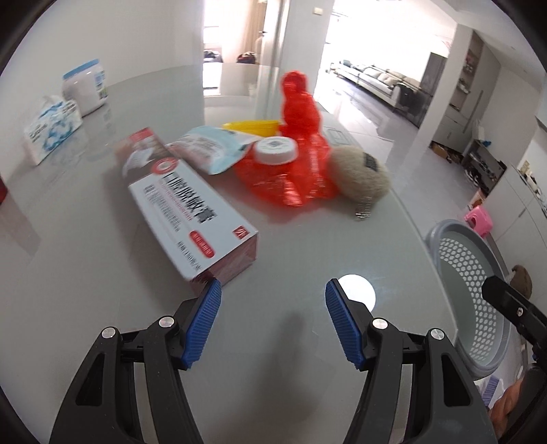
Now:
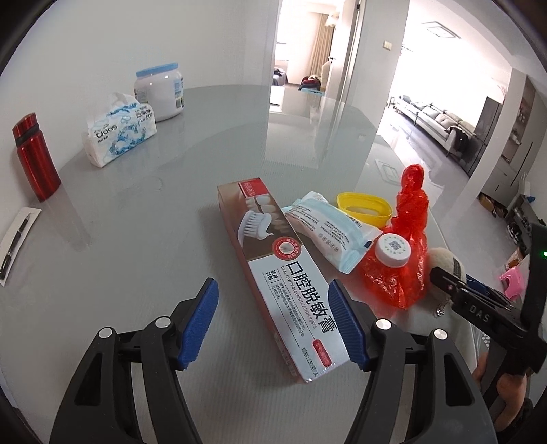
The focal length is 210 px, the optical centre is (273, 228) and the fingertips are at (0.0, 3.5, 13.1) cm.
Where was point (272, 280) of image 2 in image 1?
[149, 192]
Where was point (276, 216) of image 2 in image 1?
[157, 147]
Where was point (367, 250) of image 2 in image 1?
[244, 154]
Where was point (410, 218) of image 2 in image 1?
[296, 119]
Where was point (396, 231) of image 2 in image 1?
[281, 135]
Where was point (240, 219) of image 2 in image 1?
[126, 160]
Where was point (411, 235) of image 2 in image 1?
[301, 135]
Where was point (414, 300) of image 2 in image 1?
[313, 197]
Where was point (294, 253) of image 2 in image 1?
[171, 167]
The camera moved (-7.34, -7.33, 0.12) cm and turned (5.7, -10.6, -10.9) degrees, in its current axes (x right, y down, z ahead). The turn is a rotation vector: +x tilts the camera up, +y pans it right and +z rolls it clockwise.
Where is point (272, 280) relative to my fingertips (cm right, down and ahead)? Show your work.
Same point in image 1: (149, 192)
Lens distortion: too large to triangulate
Estimated depth ≈ 15.4 cm
Right of the camera = (x − centre x) × depth ÷ focal length = (272 − 273) × 15.4 ÷ 210 = -0.1 cm
Down from the camera = (y − centre y) × depth ÷ focal length = (280 − 228) × 15.4 ÷ 210 = 3.8 cm
Offset = (right, down, depth) − fingertips = (-0.1, 3.8, 15.4) − (0.0, 3.5, 13.1) = (-0.1, 0.3, 2.3) cm
Between the fingers? no
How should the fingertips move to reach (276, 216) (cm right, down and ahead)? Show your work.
Same point in image 1: (157, 147)
Lens distortion: too large to triangulate
Estimated depth ≈ 19.9 cm
Right of the camera = (x − centre x) × depth ÷ focal length = (276 − 273) × 19.9 ÷ 210 = 0.3 cm
Down from the camera = (y − centre y) × depth ÷ focal length = (216 − 228) × 19.9 ÷ 210 = -1.1 cm
Offset = (right, down, depth) − fingertips = (0.3, -1.1, 19.9) − (0.0, 3.5, 13.1) = (0.3, -4.6, 6.8) cm
Between the fingers? no
